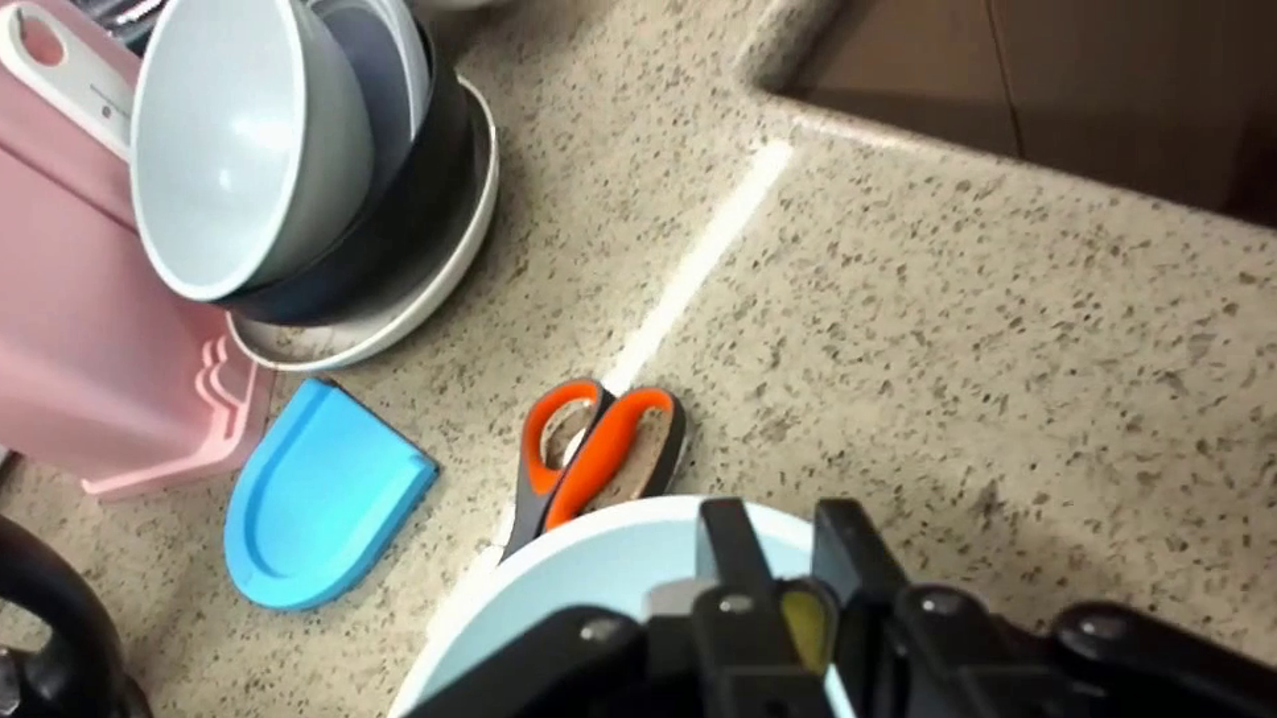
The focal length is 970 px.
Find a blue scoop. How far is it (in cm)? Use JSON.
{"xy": [336, 477], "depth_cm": 46.7}
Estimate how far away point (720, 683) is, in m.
0.103
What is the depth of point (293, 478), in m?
0.479
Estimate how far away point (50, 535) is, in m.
0.572
